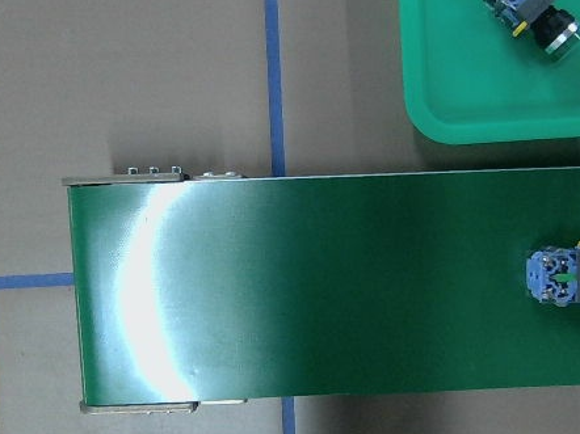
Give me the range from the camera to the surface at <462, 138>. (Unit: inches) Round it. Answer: 17 in
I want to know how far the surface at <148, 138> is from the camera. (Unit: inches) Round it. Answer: 19 in
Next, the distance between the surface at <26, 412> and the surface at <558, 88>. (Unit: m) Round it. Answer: 0.49 m
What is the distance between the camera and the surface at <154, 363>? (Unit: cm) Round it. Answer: 41 cm
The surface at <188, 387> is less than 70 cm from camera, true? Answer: yep
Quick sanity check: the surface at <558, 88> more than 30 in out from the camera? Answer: nope
